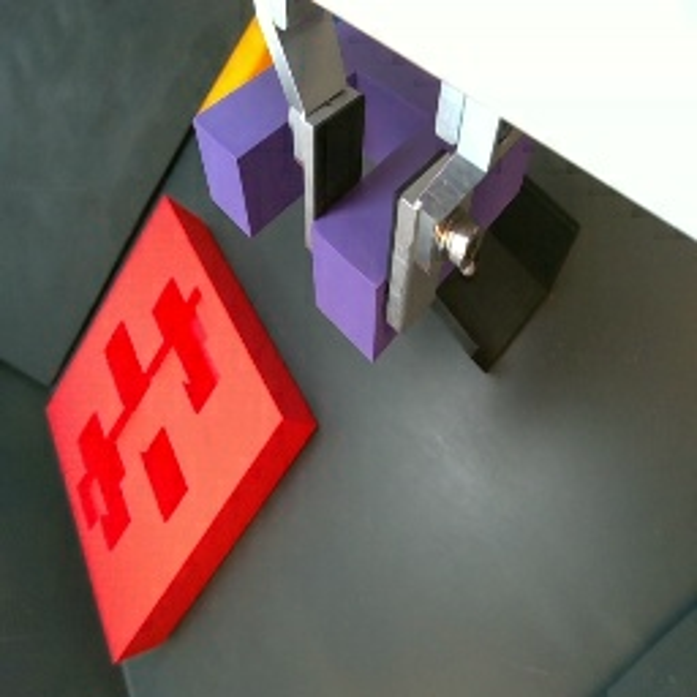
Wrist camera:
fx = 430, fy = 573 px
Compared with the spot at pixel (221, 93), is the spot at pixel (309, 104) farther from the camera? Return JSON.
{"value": false}
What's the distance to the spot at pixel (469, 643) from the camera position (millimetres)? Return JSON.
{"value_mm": 280}
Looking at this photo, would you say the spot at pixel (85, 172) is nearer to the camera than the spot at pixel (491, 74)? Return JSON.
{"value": false}
